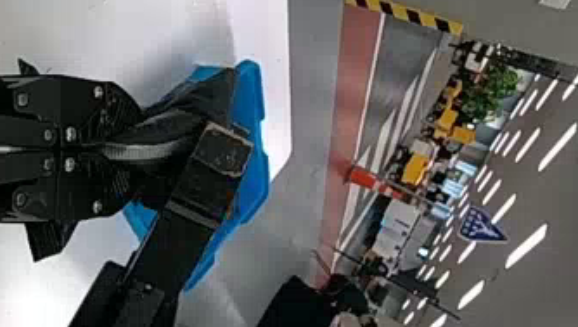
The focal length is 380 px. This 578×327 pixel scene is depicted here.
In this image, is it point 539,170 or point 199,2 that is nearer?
point 199,2

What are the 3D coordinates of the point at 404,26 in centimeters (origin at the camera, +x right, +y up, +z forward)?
(127.0, 152.4, 419.2)

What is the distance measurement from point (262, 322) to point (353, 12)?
361.1 centimetres

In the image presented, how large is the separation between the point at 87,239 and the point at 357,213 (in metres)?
6.42

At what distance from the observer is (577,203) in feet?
16.08

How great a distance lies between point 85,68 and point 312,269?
5899 mm

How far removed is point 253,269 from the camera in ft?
11.46

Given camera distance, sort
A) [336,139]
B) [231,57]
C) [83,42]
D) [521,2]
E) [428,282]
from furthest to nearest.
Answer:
[428,282] > [336,139] > [521,2] > [231,57] > [83,42]

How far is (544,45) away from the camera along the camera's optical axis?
213.9 centimetres

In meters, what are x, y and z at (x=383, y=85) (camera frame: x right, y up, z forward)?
(1.137, 0.953, 4.613)

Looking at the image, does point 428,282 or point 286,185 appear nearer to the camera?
point 286,185

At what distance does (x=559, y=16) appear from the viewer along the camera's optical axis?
6.578ft

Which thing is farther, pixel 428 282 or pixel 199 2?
pixel 428 282

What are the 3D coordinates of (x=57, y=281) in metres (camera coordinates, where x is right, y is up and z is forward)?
(-0.274, -0.140, 0.427)

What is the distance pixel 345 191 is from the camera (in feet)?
17.65

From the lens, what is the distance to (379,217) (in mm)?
8075

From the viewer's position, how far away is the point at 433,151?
8.89 meters

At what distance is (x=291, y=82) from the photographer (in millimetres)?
2527

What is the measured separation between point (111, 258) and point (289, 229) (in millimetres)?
3496

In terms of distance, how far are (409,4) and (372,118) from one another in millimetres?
2567

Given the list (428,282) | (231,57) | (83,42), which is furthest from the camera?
(428,282)

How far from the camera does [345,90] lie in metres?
3.52

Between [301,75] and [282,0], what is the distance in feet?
6.75
